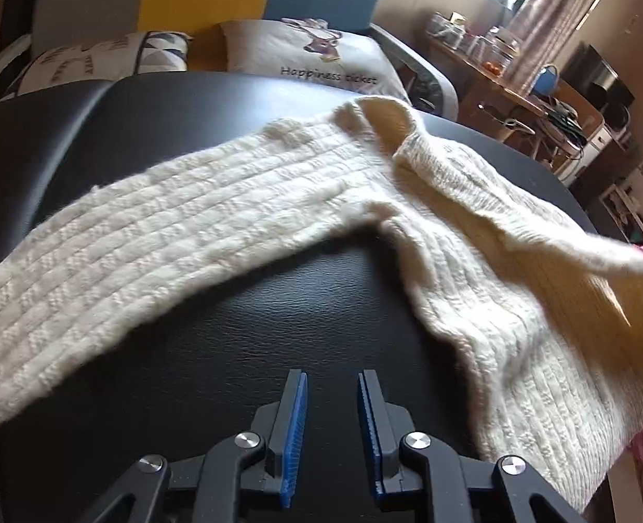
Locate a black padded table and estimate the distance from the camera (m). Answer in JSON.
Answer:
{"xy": [285, 325], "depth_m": 0.179}

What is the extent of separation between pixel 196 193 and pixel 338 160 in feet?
0.416

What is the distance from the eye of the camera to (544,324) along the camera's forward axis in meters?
0.222

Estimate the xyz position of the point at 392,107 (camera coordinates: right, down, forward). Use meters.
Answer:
(0.074, -0.165, 0.307)

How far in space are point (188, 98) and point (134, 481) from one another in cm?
35.4

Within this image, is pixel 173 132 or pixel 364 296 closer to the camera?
pixel 364 296

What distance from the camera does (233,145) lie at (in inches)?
9.48

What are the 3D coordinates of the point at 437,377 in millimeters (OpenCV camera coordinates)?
(73, 72, 183)

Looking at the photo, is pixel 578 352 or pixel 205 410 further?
pixel 578 352

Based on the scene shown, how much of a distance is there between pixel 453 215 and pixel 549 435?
0.201m

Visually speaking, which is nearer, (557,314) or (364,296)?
(364,296)

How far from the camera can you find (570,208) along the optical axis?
483mm

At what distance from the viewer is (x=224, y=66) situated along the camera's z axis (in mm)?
738

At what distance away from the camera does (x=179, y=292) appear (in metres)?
0.155

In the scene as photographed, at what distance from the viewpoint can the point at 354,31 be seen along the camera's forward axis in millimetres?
875

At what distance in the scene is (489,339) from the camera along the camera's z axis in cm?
18.4

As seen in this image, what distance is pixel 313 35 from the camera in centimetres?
72.6

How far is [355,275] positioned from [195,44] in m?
0.921

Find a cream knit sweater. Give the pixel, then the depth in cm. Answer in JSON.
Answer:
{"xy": [233, 222], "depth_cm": 19.2}
